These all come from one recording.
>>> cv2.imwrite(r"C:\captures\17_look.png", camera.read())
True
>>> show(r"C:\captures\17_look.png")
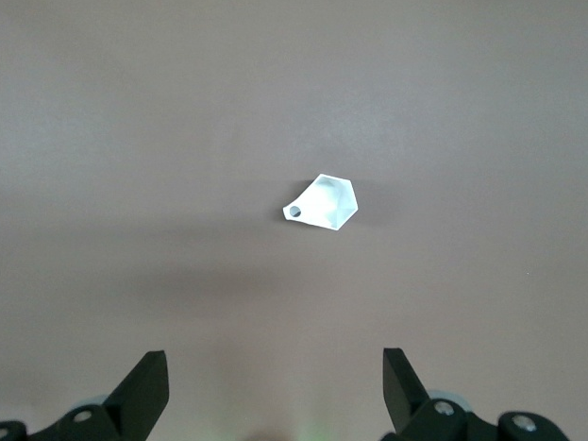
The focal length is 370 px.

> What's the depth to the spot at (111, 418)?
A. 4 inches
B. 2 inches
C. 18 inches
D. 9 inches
A
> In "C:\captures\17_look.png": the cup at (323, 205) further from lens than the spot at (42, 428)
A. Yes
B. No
B
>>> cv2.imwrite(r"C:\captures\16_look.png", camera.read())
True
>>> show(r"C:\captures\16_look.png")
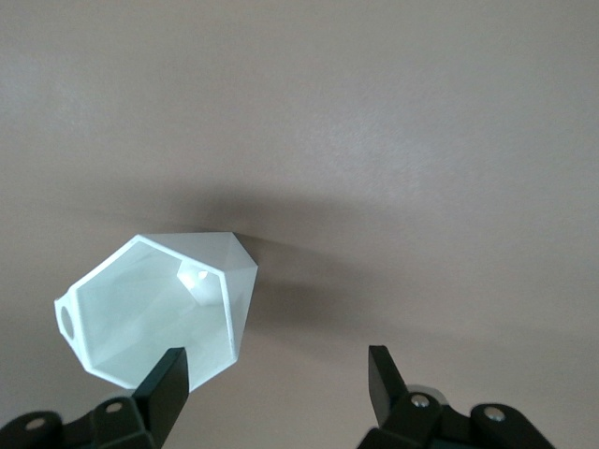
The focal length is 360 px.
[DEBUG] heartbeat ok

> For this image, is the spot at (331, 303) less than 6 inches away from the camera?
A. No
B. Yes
A
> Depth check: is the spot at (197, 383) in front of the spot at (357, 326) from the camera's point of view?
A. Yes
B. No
A
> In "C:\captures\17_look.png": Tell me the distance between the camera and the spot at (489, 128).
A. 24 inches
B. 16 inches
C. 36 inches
A
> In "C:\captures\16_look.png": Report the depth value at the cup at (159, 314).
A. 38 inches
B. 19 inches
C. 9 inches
C
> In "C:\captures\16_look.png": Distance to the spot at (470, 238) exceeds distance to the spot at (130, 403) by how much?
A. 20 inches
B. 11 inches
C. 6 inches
C
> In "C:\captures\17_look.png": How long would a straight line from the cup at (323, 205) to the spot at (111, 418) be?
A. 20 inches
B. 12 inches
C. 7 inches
A
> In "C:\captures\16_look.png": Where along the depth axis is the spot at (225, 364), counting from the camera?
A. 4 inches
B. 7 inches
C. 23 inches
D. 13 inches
B
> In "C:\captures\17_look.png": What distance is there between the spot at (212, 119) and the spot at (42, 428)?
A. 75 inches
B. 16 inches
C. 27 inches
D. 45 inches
C
